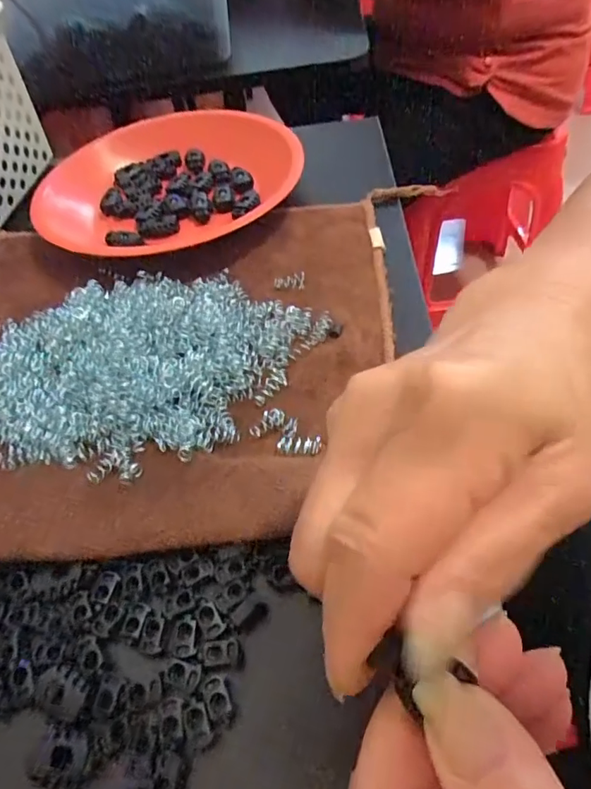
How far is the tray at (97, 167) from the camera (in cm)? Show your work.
Endpoints: (29, 213), (304, 153)
Actual size ≈ 21.5 cm
Size in the image = √((304 − 29)² + (213 − 153)²) = 281 px
Focal length ≈ 500 px
Distance from the camera = focal length × actual size / size in the image = 500 × 21.5 / 281 = 38.3 cm
